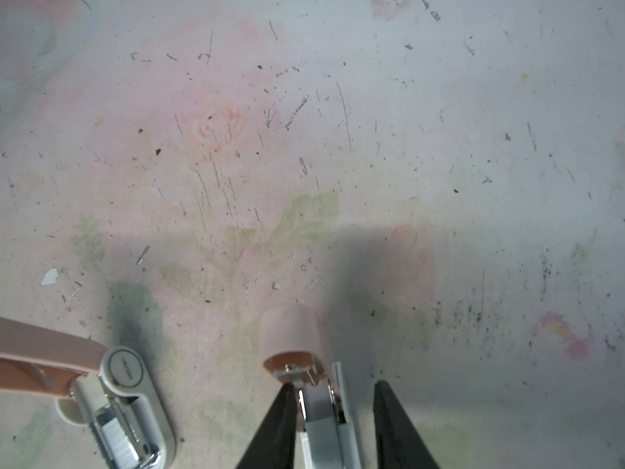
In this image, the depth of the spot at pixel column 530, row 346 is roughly 13 centimeters.
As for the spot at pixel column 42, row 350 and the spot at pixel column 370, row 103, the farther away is the spot at pixel column 370, row 103.
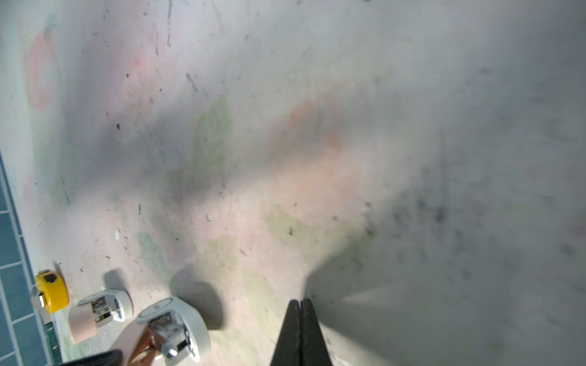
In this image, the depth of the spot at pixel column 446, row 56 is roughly 6 centimeters.
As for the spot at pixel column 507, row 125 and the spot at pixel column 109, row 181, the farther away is the spot at pixel column 109, row 181.
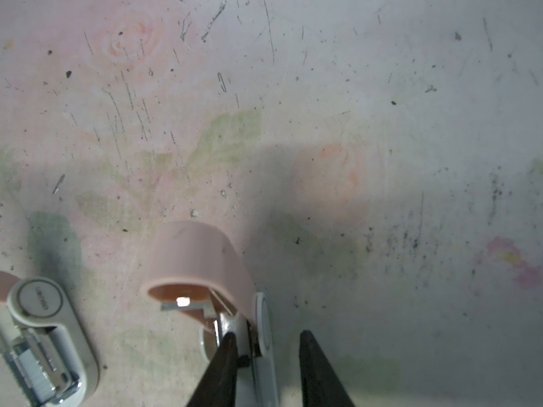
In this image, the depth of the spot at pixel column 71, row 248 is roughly 13 centimeters.
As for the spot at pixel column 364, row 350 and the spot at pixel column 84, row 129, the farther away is the spot at pixel column 84, row 129.
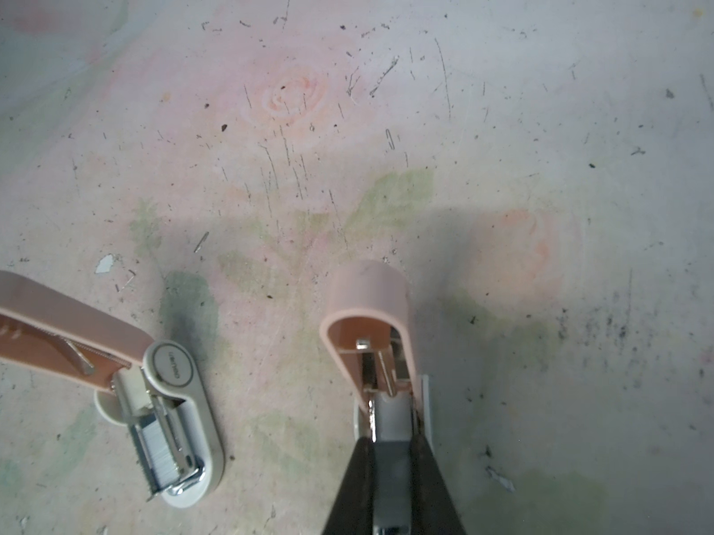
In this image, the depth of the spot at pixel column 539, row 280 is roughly 12 centimeters.
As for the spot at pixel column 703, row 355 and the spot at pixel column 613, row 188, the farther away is the spot at pixel column 613, row 188.
